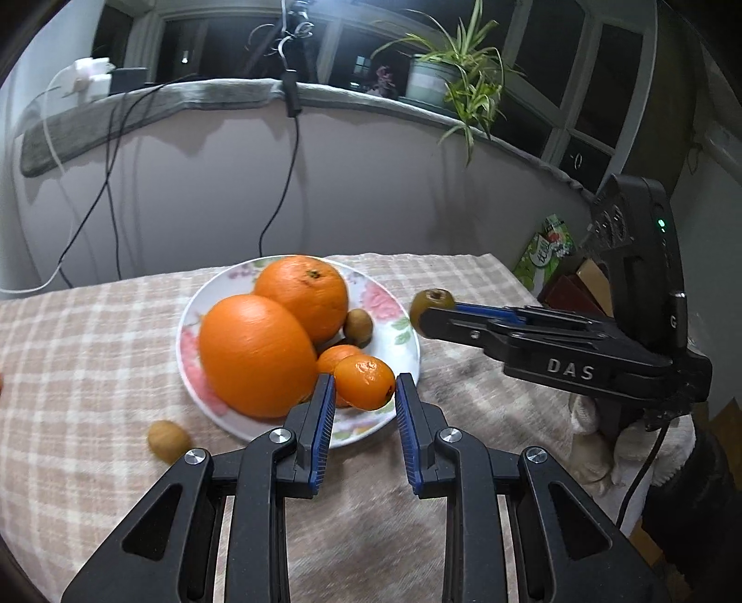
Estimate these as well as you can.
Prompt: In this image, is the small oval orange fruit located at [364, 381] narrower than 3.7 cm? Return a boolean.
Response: True

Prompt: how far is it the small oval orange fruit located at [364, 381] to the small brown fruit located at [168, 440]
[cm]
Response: About 12 cm

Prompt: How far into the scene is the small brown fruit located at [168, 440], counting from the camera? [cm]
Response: About 12 cm

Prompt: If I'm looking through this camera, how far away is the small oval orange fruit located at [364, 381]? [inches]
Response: About 5 in

